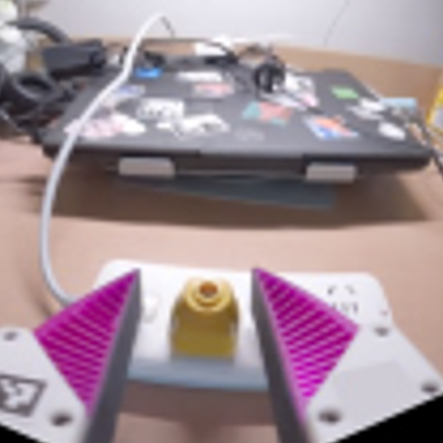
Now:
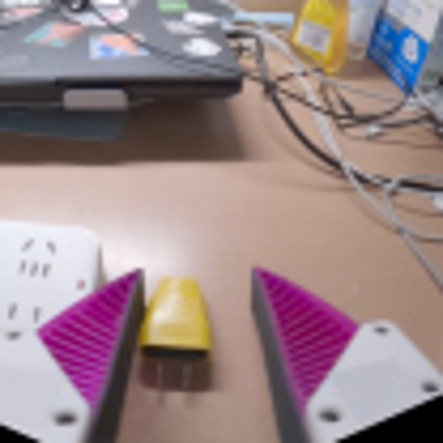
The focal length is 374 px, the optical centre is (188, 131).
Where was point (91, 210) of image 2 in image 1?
[338, 265]
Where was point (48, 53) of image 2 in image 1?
[276, 129]
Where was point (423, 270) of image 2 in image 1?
out of view
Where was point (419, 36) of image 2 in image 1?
out of view
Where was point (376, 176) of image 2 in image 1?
out of view
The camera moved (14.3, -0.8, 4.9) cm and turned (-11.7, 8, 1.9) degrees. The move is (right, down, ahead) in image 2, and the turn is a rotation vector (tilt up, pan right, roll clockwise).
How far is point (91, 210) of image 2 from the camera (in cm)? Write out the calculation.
Match in image 1: (338, 265)
Lens distortion: too large to triangulate
Depth ≈ 23.6 cm
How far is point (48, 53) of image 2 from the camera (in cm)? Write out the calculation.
Match in image 1: (276, 129)
Lens distortion: too large to triangulate
Depth ≈ 27.9 cm
